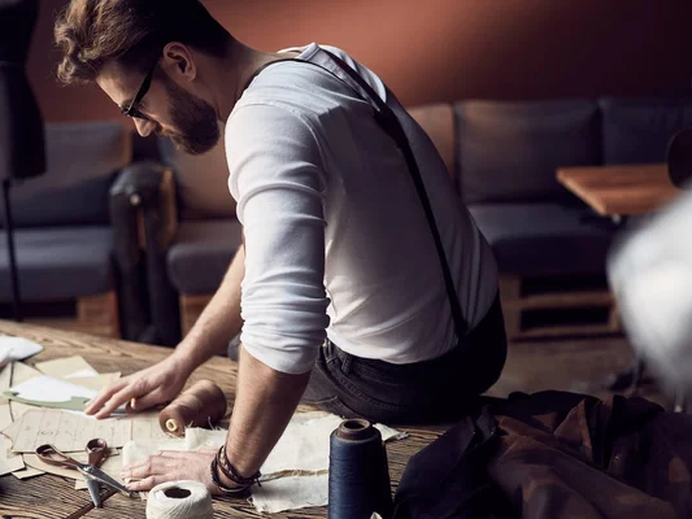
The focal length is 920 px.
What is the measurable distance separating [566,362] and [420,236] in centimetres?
250

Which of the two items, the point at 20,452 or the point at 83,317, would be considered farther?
the point at 83,317

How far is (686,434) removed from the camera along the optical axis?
1276 mm

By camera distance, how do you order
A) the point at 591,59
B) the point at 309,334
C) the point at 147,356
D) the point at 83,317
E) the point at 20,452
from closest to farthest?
the point at 309,334 < the point at 20,452 < the point at 147,356 < the point at 83,317 < the point at 591,59

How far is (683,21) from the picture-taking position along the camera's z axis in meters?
4.64

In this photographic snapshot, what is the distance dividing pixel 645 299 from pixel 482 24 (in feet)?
13.8

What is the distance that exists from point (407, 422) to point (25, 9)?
174 centimetres

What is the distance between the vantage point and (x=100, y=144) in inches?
165

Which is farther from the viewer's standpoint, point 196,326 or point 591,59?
point 591,59

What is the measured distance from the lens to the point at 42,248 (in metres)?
3.87

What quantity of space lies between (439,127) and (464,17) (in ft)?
2.16

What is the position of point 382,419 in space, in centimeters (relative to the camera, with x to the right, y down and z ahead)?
(6, 28, 162)

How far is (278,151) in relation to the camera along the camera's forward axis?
127 cm

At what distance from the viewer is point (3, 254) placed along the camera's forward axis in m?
3.77

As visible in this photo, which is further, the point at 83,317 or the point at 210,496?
the point at 83,317

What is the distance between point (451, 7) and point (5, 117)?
2534mm

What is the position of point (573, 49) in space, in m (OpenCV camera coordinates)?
(1.14, -1.05, 4.62)

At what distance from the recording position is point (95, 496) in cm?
141

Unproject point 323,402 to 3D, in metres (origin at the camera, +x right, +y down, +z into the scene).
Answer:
(-0.04, 0.26, 1.69)

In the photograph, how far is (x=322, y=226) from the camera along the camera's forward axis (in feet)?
4.17

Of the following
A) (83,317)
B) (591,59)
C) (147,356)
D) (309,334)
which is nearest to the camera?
(309,334)

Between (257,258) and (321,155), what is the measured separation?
0.18 meters

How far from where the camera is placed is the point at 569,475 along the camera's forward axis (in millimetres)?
1205
